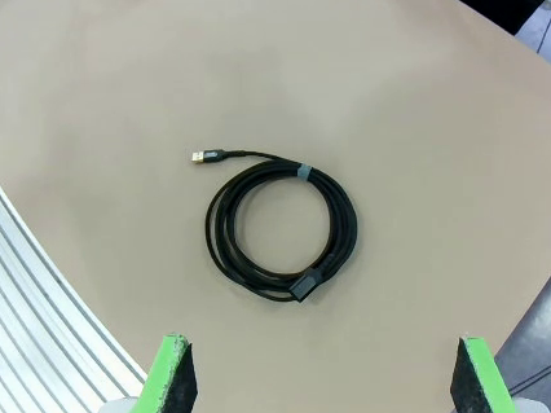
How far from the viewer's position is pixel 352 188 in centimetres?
48.3

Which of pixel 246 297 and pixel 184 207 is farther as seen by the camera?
pixel 184 207

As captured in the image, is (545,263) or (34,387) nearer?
(545,263)

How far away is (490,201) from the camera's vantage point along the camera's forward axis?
0.46 meters

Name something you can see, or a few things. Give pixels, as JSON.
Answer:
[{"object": "dark coiled cable", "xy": [282, 231]}]

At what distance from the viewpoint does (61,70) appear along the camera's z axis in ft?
1.93

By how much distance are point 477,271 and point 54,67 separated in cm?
59.7

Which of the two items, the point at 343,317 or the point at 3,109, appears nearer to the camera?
the point at 343,317

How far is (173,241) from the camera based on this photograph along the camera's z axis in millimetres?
481

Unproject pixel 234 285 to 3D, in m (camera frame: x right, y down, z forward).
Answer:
(-0.041, 0.078, 0.458)

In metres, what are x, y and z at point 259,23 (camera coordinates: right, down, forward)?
(-0.023, -0.236, 0.576)

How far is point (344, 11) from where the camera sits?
1.878 feet

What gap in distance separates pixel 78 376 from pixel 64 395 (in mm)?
38

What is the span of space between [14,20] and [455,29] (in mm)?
674

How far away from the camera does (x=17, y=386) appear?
584mm

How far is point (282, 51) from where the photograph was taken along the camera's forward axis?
555mm

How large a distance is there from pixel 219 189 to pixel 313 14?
269mm

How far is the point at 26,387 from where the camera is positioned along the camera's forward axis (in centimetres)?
58.3
